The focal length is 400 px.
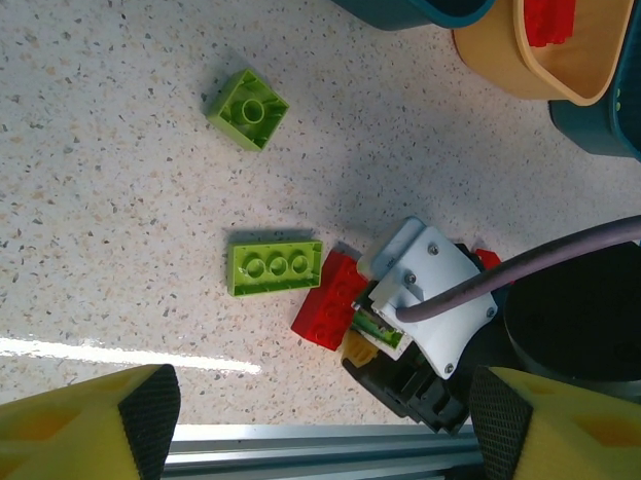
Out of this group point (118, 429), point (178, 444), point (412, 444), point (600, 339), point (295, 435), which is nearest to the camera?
point (118, 429)

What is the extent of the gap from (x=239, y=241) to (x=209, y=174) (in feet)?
0.148

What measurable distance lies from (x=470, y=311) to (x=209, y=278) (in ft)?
0.496

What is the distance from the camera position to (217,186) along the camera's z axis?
23.5 cm

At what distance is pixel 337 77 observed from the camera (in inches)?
10.57

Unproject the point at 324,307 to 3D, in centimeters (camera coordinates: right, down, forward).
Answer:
(0.3, 4.6, 27.3)

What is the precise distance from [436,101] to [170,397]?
1.008ft

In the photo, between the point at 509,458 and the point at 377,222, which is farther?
the point at 377,222

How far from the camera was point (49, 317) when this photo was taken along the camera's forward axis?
198 millimetres

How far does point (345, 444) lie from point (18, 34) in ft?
1.156

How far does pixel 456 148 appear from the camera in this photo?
350 mm

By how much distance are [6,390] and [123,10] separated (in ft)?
0.637

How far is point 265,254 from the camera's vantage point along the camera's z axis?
252 millimetres

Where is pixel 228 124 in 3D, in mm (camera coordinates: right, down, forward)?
(-48, -61, 211)

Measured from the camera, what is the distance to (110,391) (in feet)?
0.243

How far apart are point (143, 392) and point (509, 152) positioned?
40.6 centimetres

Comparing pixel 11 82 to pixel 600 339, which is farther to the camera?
pixel 11 82

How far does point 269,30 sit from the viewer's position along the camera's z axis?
0.235m

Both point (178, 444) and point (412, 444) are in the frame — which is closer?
point (178, 444)

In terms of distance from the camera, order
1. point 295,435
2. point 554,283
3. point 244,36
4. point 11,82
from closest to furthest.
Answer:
point 554,283 → point 11,82 → point 244,36 → point 295,435

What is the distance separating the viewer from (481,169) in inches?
14.76

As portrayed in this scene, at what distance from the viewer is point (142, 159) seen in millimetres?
209

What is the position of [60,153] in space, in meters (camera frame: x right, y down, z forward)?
(-0.124, -0.041, 0.188)
